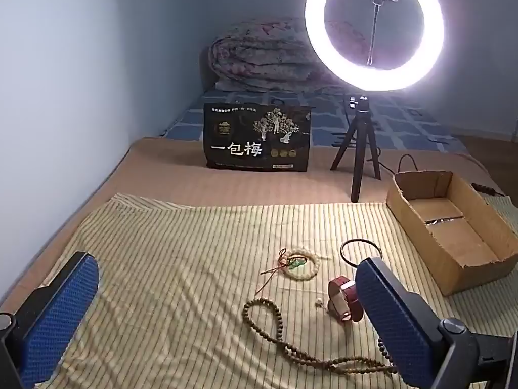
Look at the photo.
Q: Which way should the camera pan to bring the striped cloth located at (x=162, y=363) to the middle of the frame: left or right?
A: Left.
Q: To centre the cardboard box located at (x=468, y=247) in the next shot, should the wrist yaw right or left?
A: Right.
